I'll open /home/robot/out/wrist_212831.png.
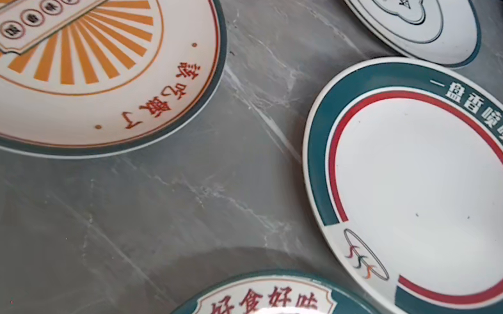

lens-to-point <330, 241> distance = 9.1 in.
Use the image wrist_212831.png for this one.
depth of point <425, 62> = 12.4 in.
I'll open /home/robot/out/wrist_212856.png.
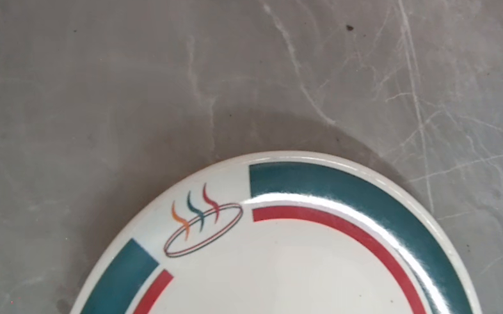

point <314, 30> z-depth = 8.1 in.
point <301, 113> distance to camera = 7.9 in.
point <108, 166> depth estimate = 7.2 in.
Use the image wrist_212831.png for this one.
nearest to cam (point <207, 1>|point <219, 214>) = Point <219, 214>.
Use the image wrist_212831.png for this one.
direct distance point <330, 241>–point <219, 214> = 2.4 in.
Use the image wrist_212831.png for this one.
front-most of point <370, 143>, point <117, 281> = Point <117, 281>.
